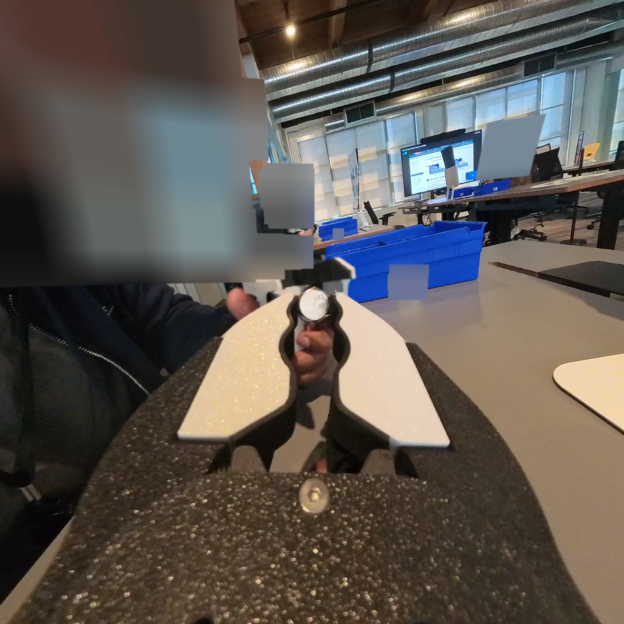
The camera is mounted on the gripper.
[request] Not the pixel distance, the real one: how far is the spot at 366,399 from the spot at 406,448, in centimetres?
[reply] about 1.5 cm
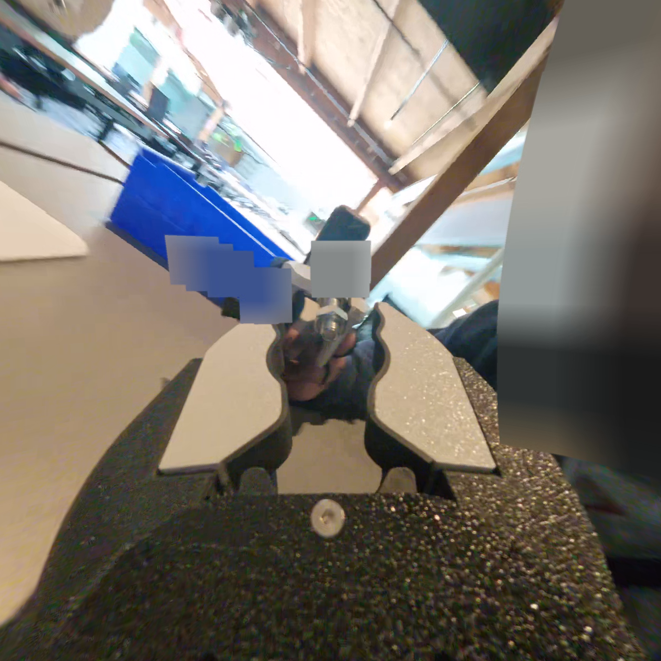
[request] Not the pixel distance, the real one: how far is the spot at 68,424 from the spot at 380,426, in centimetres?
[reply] about 16.5 cm
